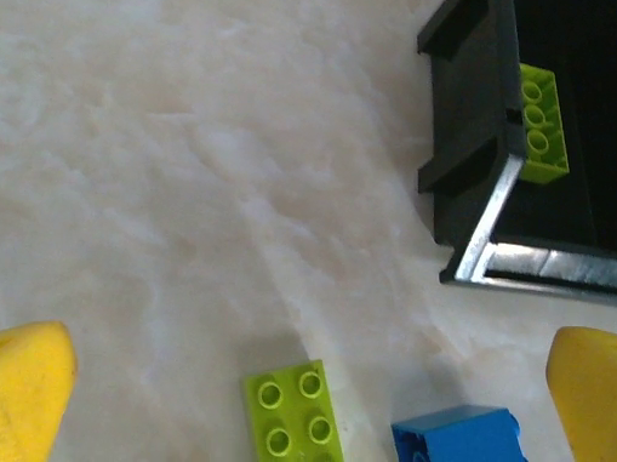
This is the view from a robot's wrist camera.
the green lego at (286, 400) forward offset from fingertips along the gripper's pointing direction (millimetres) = 55
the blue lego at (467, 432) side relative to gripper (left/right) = right
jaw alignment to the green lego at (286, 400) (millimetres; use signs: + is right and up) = -9, -84
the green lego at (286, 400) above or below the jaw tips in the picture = below
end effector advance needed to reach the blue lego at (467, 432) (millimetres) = 51
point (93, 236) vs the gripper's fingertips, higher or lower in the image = higher
